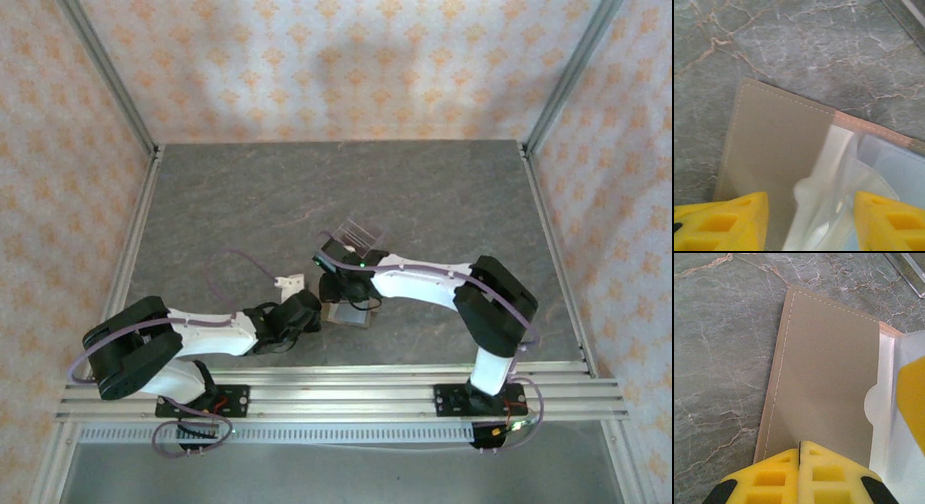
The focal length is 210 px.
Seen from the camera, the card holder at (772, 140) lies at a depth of 0.13 meters.
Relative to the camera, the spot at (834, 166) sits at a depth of 0.12 meters.
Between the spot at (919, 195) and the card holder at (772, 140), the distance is 0.09 meters.
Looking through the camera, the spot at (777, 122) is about 0.13 meters away.
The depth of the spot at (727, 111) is 0.14 meters.
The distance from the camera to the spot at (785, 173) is 0.13 meters.
